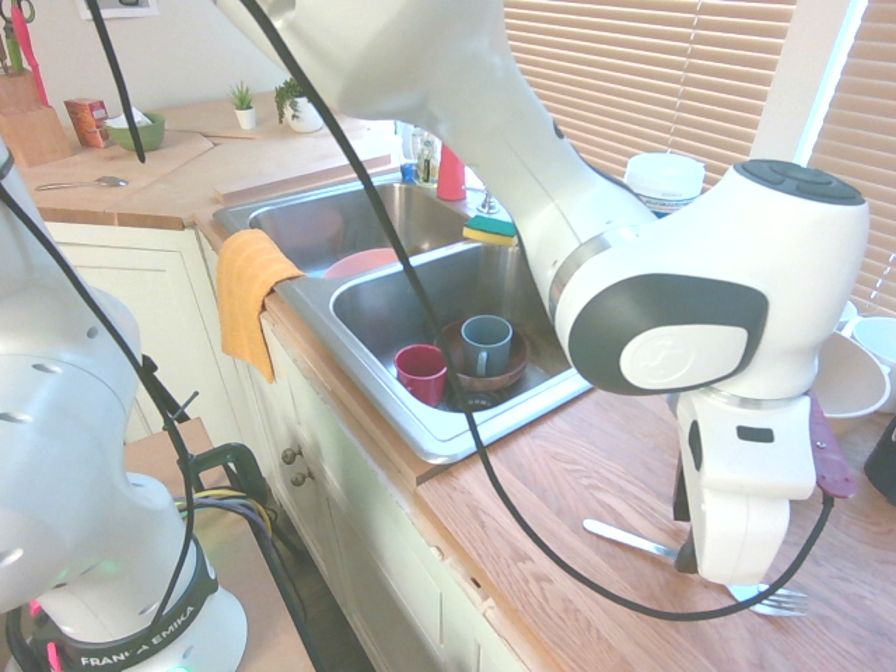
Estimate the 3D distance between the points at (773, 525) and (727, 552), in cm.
3.4
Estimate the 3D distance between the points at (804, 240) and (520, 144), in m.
0.171
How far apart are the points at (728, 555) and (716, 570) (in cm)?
1.7
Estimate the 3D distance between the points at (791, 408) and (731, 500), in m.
0.071
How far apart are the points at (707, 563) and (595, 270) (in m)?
0.212
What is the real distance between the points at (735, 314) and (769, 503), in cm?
13.3
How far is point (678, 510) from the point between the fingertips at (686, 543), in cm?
3.3
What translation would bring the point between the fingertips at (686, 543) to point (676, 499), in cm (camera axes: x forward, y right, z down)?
1.6, -0.2, -3.6
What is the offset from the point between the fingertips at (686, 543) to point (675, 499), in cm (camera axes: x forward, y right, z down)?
1.6, -0.4, -3.6
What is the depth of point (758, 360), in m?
0.332
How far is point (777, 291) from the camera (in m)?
0.302
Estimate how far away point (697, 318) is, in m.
0.289
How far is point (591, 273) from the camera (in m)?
0.313
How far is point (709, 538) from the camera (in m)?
0.352
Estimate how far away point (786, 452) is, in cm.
33.6
